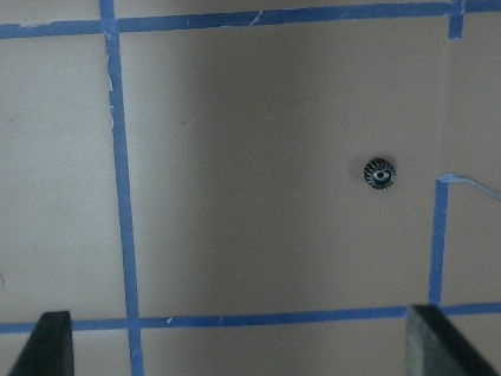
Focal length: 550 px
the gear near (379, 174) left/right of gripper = Right
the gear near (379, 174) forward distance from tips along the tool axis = 25.0 centimeters
